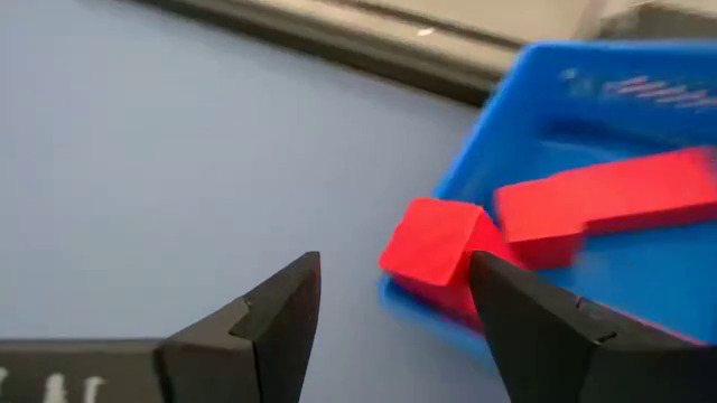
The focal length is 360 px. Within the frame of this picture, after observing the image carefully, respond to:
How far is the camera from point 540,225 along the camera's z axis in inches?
5.57

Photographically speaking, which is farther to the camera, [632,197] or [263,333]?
[632,197]

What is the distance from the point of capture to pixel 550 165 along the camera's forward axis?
18.5cm

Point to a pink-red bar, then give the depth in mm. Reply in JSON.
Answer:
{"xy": [605, 207], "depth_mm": 153}

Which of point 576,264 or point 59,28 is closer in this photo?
point 576,264

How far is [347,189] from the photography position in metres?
0.202

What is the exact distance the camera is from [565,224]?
0.140 meters

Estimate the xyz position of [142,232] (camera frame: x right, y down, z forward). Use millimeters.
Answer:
(-118, 16, 195)

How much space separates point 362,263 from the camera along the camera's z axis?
182 millimetres

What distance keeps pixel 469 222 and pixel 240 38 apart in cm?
23.1

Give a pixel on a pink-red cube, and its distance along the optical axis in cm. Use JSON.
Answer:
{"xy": [439, 240], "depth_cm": 11.5}

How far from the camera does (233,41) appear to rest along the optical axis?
26.2cm

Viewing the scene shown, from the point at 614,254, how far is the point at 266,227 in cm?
16.6

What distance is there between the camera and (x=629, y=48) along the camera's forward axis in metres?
0.152

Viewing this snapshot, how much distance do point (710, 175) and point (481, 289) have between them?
0.129m

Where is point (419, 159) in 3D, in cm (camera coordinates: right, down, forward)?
(3.5, -2.5, 20.9)

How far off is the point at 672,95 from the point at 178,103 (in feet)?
0.885

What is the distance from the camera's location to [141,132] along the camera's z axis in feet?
0.744

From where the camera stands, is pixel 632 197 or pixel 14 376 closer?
pixel 14 376
